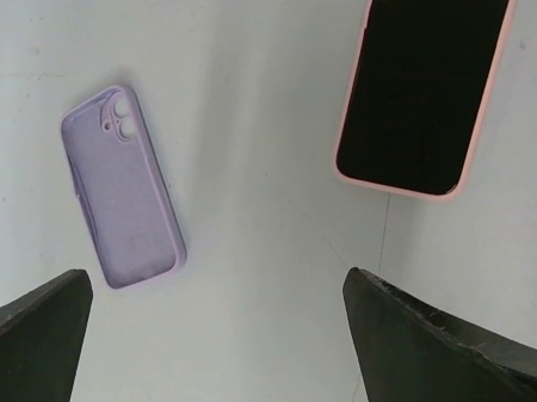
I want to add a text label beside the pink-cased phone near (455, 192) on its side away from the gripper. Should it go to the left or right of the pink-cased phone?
right
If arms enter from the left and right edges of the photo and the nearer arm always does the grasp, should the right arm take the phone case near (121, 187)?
no
